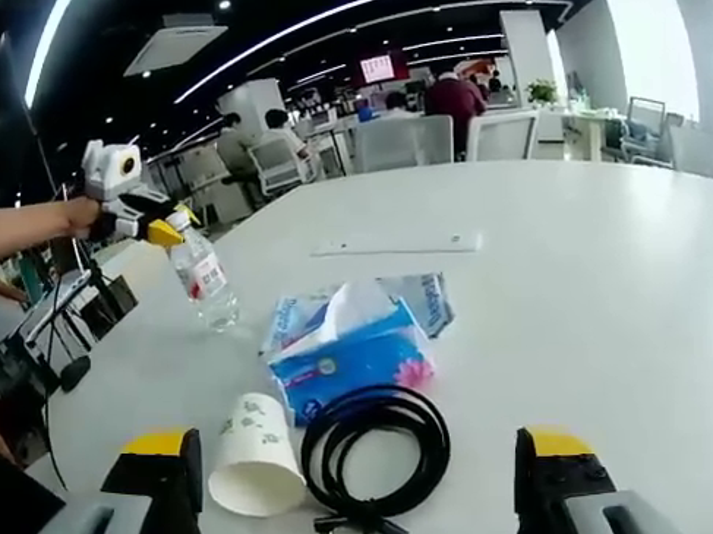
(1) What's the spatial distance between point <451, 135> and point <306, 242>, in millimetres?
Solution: Straight line: 679 millimetres.
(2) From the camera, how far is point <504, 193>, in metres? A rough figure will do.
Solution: I'd say 0.62 metres.
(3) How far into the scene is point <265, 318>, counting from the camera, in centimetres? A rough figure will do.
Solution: Close to 43 centimetres.
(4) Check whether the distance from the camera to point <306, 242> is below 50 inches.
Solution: Yep
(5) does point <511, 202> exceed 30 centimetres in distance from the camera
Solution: Yep
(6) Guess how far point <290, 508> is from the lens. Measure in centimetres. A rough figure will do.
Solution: Close to 18 centimetres.
